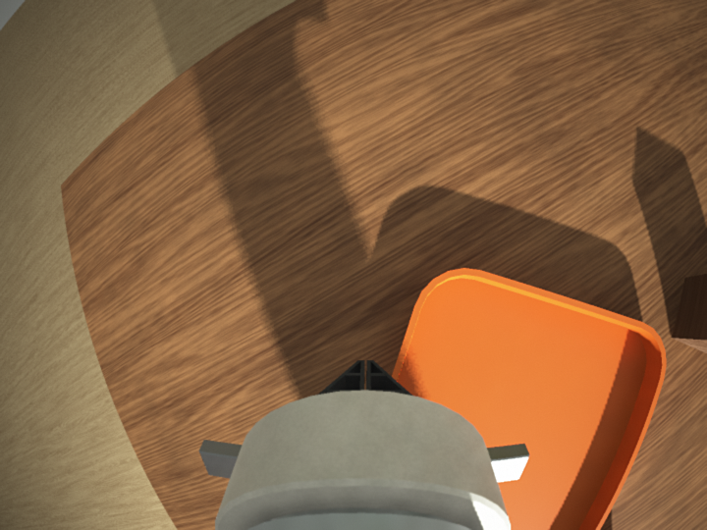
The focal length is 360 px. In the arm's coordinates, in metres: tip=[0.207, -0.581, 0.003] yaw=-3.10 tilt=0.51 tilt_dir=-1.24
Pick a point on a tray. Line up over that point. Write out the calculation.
Tray: at (538, 388)
Going straight down, the gripper lands at: (382, 351)
Error right in the image ≈ 0.092 m
Error up in the image ≈ -0.023 m
Image right, in the arm's axes = (cos(yaw), sin(yaw)) = (cos(-3.10), sin(-3.10)) = (-0.999, -0.042)
Image up, in the arm's axes = (-sin(yaw), cos(yaw)) = (0.042, -0.999)
Move = error right × image right + error up × image up = 0.092 × (-0.999, -0.042) + (-0.023) × (0.042, -0.999) = (-0.093, 0.019) m
New position = tip + move = (0.207, -0.581) + (-0.093, 0.019) = (0.114, -0.562) m
Distance to move = √((-0.093)² + 0.019²) = 0.095 m
Lined up to begin with (within 0.02 m)? 0.095 ≥ 0.02, so no
